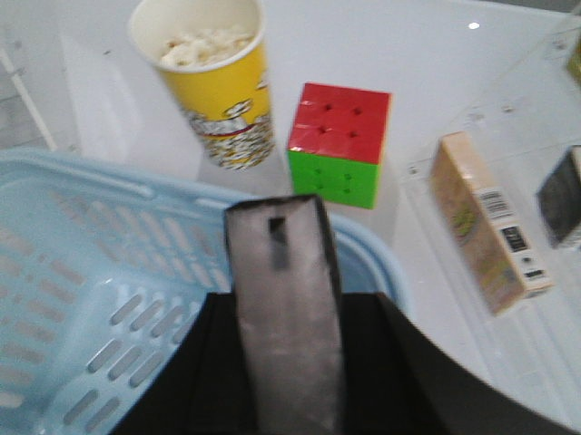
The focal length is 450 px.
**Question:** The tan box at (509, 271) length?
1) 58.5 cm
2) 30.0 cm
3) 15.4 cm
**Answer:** 3

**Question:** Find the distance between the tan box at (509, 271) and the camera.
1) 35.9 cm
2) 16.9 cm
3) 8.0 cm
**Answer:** 1

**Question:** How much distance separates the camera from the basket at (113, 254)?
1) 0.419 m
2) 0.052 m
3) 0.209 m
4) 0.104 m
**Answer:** 1

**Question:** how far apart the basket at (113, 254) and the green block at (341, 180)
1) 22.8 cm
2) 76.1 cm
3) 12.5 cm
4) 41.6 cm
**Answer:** 1

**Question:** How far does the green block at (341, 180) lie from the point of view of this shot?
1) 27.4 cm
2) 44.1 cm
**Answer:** 2

